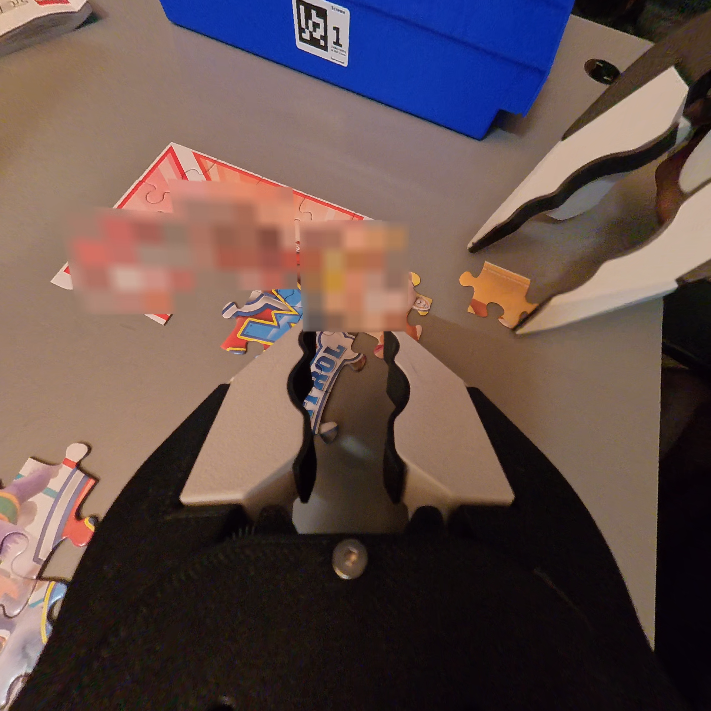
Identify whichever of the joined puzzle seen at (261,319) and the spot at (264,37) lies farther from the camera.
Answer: My answer is the spot at (264,37).
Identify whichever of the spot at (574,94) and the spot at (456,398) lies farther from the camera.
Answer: My answer is the spot at (574,94).
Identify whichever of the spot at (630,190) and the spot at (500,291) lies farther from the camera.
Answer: My answer is the spot at (630,190).
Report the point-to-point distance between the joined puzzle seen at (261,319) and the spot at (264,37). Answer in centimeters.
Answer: The distance is about 22.0 cm.
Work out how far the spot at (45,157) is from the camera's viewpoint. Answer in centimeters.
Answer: It's 18.6 cm away.
